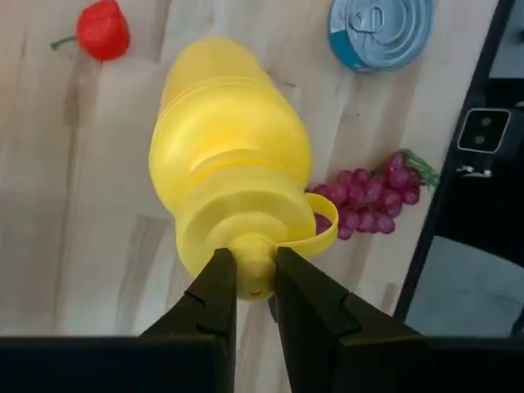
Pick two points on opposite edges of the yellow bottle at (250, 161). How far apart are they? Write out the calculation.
Physical span ~ 6.7 cm
Endpoints: (160, 197), (307, 139)
Span in pixels = sqrt((307 - 160)**2 + (197 - 139)**2) = 158 px
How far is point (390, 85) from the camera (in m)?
0.346
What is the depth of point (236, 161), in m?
0.122
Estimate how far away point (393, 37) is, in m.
0.302
